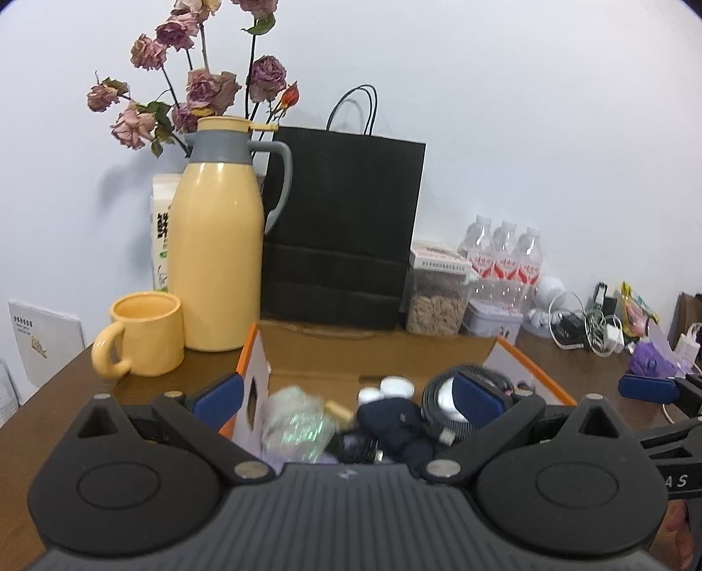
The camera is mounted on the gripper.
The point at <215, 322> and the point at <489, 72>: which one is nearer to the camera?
The point at <215, 322>

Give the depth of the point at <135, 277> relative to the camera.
Approximately 66.0 cm

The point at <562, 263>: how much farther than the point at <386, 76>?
Approximately 12.8 cm

